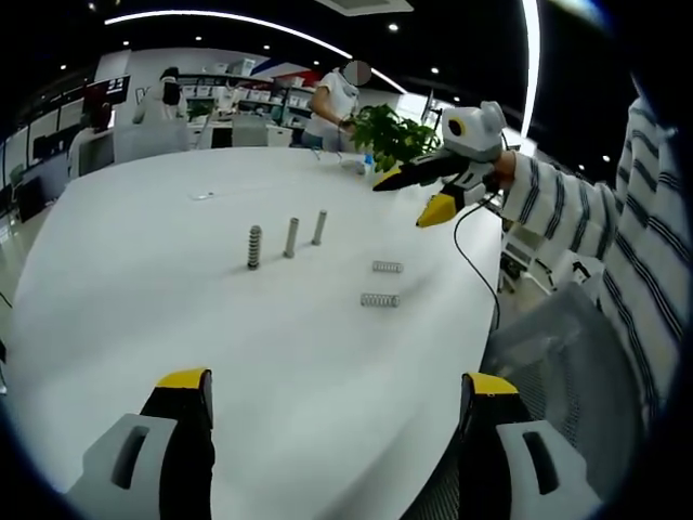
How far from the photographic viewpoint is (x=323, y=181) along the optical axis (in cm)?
70.2

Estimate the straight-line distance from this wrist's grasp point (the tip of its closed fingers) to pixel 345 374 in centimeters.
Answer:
9.6

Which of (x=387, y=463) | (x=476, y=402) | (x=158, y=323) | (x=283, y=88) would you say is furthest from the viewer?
(x=283, y=88)

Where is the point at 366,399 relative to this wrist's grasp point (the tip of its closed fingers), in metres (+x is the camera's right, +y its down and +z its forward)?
(0.019, 0.059, 0.070)

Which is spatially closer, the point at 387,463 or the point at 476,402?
the point at 476,402

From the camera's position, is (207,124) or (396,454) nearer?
(396,454)

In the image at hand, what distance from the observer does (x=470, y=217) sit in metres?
0.990

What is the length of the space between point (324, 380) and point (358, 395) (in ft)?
0.114

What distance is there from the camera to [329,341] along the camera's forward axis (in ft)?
0.754

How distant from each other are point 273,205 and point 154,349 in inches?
14.76

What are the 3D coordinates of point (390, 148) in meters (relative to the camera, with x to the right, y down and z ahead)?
(0.176, -0.439, 0.736)

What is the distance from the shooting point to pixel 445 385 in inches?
8.43

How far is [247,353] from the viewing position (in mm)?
190

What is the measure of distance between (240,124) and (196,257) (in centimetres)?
227.2

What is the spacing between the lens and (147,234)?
0.273 m

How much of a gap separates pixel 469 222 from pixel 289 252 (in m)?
0.858

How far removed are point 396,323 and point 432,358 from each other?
0.064 meters

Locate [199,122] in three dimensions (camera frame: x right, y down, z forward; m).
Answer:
(-2.051, -2.127, 2.330)

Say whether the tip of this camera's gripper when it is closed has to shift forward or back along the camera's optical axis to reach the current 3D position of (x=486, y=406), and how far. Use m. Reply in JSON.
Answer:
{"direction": "back", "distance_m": 0.050}

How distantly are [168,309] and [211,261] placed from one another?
9.6 centimetres

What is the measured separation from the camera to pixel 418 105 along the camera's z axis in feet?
14.585

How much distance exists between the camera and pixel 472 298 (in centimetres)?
37.8

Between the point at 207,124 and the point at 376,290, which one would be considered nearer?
the point at 376,290

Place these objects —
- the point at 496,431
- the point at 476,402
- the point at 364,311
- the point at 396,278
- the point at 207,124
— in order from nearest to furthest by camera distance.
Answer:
the point at 496,431, the point at 476,402, the point at 364,311, the point at 396,278, the point at 207,124

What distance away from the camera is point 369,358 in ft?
0.737

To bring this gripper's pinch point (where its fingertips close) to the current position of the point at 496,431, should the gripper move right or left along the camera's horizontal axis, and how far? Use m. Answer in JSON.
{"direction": "right", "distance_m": 0.049}

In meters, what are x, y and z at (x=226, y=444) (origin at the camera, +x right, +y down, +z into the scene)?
(-0.086, 0.131, 0.118)
